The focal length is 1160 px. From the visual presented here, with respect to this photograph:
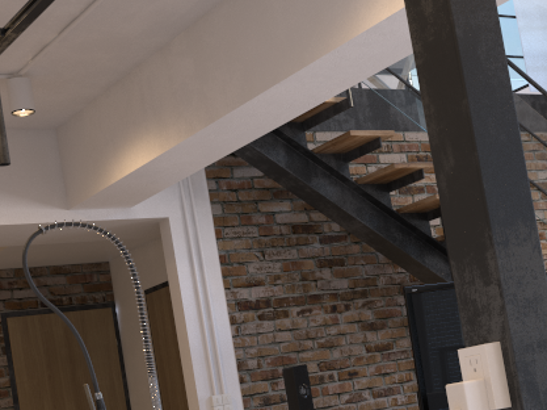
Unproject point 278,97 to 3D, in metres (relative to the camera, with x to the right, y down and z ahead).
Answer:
(0.03, -0.43, 4.83)

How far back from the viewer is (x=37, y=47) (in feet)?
17.1

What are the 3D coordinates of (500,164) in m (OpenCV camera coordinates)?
(0.33, -0.06, 1.70)

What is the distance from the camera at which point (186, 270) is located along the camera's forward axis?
670cm

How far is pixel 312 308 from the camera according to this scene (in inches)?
278

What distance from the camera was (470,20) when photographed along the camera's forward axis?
5.69ft

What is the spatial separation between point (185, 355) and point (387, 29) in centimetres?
302

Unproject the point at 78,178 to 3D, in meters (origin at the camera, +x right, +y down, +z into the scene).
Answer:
(-1.01, -0.13, 6.29)

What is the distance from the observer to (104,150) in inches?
236

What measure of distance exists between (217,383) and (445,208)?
5015 mm

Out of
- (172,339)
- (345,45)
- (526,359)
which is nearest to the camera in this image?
(526,359)

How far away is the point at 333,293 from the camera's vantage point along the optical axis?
7.17 m

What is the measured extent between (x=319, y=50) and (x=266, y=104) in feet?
1.91

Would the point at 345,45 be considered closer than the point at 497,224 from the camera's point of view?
No

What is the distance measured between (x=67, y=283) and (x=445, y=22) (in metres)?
6.73

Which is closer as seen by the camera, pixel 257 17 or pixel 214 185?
pixel 257 17

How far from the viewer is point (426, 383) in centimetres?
620

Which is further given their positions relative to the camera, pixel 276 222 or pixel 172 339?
pixel 172 339

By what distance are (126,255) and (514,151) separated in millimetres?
1506

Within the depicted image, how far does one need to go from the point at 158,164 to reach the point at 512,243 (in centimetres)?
412

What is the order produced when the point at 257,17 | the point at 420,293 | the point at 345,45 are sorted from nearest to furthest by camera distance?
the point at 345,45
the point at 257,17
the point at 420,293

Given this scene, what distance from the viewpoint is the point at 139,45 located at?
5345mm

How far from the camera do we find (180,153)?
5.52 m
